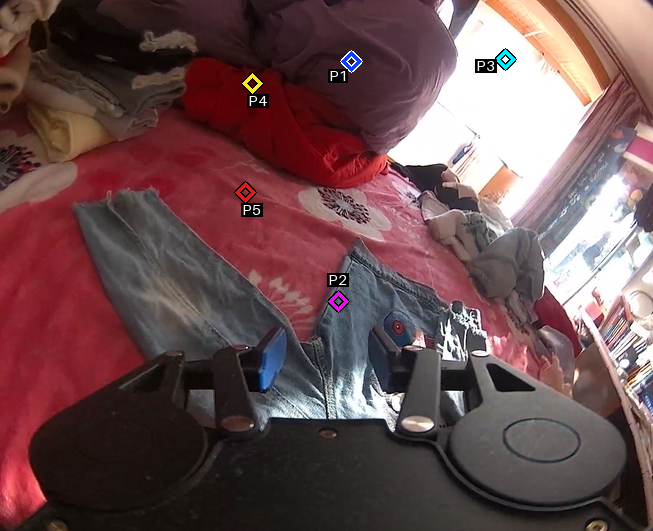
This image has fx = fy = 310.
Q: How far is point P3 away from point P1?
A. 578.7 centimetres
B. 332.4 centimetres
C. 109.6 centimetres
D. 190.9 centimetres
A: B. 332.4 centimetres
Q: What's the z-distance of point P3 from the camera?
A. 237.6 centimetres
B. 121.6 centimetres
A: A. 237.6 centimetres
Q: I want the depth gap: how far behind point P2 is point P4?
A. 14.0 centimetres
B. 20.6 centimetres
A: A. 14.0 centimetres
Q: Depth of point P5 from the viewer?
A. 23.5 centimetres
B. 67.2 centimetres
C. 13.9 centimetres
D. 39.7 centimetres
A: D. 39.7 centimetres
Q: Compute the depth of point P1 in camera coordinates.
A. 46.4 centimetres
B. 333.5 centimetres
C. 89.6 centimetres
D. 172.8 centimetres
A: A. 46.4 centimetres
